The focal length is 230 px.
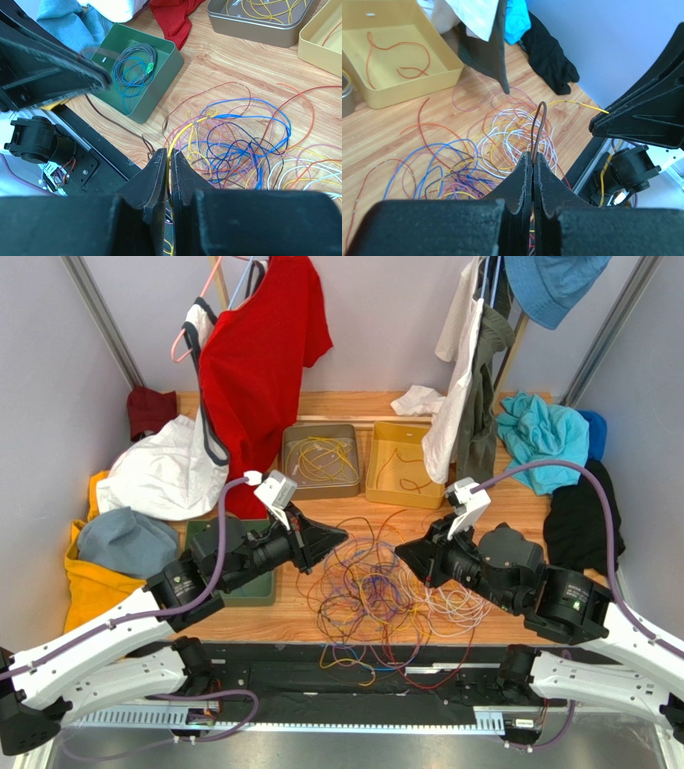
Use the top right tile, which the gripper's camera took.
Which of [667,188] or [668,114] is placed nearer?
[668,114]

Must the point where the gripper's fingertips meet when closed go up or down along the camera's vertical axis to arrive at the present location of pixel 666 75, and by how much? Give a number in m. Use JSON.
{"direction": "up", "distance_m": 0.065}

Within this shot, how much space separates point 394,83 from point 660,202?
720 mm

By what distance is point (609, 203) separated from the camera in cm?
52.0

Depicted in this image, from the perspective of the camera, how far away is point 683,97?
0.181m

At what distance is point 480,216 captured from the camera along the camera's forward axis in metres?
0.032

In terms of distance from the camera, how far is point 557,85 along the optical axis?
0.672 meters

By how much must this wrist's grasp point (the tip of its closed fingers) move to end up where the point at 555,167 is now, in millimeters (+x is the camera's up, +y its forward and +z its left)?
(-70, 376, -84)

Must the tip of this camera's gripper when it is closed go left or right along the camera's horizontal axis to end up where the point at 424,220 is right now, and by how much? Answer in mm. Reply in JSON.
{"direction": "left", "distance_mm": 25}

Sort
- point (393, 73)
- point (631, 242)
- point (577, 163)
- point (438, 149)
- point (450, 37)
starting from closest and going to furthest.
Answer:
point (631, 242) < point (438, 149) < point (393, 73) < point (577, 163) < point (450, 37)

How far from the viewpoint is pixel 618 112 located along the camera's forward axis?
19.3 cm

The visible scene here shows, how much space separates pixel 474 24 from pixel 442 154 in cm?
23.1

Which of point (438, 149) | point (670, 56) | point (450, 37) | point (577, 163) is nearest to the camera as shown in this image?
point (670, 56)

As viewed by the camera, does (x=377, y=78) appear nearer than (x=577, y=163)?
Yes

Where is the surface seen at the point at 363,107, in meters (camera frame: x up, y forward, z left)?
(0.037, 0.424, 0.259)

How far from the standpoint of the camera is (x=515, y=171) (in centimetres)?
10.6

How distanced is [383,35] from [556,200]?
57.6cm

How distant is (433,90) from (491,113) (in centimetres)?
12.9

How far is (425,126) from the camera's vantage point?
45.2cm

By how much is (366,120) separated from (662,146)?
0.442 m

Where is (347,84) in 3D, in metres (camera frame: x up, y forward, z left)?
(0.069, 0.385, 0.258)

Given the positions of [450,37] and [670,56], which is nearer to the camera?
[670,56]

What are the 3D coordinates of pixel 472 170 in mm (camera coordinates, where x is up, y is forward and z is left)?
(-80, 440, 76)

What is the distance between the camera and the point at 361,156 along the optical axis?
1.253 feet

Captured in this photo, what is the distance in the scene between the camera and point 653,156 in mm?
430

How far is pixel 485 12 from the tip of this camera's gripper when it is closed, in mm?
264

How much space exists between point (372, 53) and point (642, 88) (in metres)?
0.500
